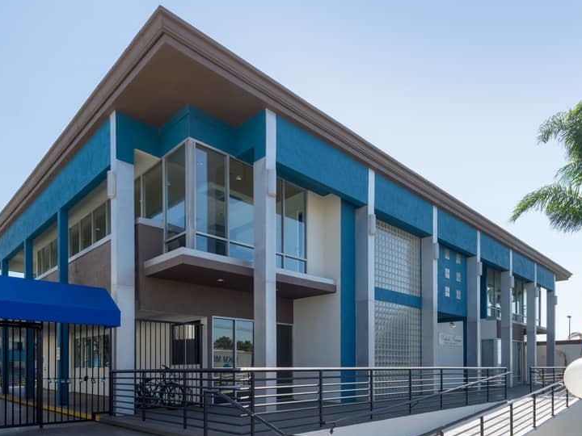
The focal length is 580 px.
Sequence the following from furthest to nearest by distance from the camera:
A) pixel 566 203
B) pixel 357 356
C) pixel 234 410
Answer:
1. pixel 566 203
2. pixel 357 356
3. pixel 234 410

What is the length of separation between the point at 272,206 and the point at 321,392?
208 inches

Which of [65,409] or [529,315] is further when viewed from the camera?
[529,315]

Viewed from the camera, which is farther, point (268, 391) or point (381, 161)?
point (381, 161)

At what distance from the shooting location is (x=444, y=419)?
1466 cm

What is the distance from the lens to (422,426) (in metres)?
13.7

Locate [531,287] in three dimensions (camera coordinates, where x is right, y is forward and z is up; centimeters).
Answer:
(1321, 3208, -384)

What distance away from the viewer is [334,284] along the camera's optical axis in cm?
1730

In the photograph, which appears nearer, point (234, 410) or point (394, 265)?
point (234, 410)

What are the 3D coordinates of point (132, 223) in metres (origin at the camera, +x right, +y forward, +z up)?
(-4.04, 14.74, -0.13)

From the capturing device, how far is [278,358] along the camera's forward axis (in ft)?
58.1

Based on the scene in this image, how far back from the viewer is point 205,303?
51.6 ft

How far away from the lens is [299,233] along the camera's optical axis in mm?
17497

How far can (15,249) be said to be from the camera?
24.1m

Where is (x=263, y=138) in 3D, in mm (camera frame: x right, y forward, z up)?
(-681, 14499, 1998)

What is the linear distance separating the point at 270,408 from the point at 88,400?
7.01 m

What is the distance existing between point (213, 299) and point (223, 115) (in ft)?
16.5

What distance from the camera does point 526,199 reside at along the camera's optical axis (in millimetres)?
27887

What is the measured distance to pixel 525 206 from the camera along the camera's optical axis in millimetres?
27733

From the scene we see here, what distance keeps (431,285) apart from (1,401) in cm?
1536

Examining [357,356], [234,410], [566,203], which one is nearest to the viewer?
[234,410]

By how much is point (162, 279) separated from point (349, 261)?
5.91 m

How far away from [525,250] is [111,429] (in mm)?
24411
